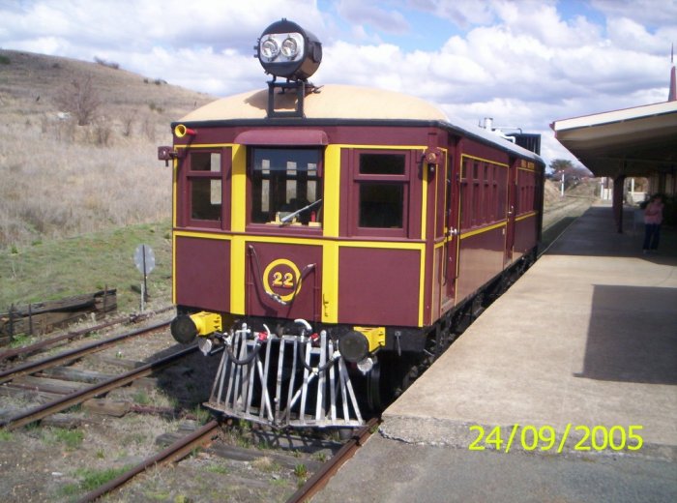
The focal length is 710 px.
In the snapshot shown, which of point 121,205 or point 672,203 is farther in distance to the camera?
point 672,203

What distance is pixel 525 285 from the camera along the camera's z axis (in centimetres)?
1269

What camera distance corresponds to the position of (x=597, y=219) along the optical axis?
34.7 meters

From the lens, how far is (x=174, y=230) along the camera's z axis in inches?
287

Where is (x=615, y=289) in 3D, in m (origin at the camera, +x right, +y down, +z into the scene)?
(4.75, 0.66, 12.17)

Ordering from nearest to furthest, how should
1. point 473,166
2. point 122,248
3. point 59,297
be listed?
point 473,166, point 59,297, point 122,248

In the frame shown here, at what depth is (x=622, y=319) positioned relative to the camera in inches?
377

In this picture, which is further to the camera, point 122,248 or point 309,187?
point 122,248

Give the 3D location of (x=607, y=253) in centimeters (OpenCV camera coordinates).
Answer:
(708, 6, 1866)

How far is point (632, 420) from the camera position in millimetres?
5656

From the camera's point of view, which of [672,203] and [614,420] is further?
[672,203]

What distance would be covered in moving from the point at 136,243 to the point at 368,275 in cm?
1284

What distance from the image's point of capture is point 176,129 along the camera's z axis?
7086 mm

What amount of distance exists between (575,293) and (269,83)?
7.24m

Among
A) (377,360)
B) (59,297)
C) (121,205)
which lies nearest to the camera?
(377,360)

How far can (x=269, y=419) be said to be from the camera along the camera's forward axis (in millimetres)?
6363

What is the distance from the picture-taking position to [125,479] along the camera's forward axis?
18.0 ft

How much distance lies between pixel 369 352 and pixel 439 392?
73 cm

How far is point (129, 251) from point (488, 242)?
10.3 m

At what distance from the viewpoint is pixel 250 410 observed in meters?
6.59

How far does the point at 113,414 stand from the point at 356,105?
13.2ft

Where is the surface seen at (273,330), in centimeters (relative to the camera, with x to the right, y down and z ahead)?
(-61, 74, 668)

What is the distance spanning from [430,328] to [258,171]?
7.23ft
